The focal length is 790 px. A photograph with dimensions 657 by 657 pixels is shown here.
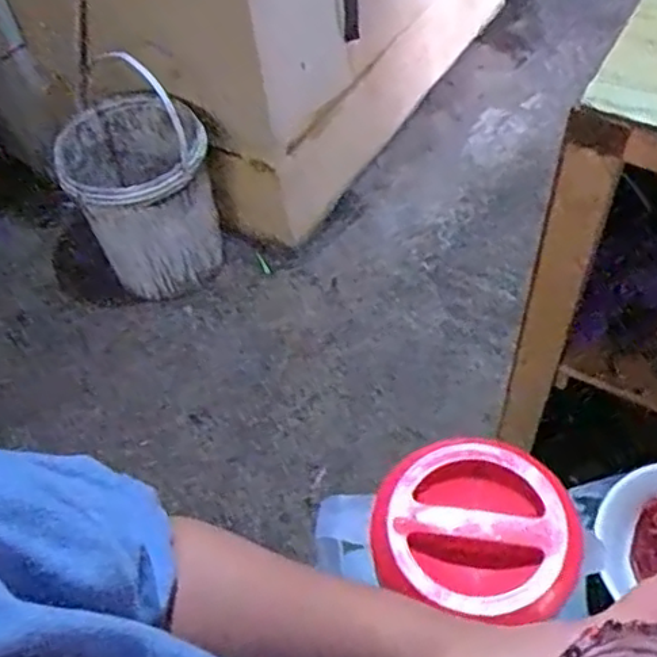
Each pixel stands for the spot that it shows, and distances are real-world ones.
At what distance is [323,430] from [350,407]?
73 millimetres

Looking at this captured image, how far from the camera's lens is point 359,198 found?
2.00 meters

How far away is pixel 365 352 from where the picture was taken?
1706 mm

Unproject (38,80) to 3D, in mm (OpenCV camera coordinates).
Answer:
(-712, -609, 1966)

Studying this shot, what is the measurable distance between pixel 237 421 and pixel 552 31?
1.49 m

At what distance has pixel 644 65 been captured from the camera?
2.017 ft

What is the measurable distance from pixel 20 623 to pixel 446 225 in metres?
1.75

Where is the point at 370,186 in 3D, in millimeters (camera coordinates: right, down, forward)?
(107, -364, 2025)

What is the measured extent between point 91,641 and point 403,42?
189.2cm

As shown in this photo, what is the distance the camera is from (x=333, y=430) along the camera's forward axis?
64.60 inches

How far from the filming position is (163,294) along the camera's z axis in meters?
1.90

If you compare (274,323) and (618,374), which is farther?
(274,323)

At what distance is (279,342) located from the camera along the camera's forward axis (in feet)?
5.72

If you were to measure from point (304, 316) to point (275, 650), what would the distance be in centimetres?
142.5

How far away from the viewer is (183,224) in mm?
1728

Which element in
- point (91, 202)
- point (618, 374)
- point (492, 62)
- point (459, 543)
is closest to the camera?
point (459, 543)

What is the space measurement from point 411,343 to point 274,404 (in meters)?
0.33

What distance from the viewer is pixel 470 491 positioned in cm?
51.3

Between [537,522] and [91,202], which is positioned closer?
[537,522]

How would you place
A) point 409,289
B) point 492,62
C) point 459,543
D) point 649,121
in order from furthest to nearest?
point 492,62 → point 409,289 → point 649,121 → point 459,543

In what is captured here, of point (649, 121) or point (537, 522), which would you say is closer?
point (537, 522)

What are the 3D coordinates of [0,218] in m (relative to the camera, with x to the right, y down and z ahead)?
(-0.856, -0.287, 2.101)

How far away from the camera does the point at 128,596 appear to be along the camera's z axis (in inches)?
12.11
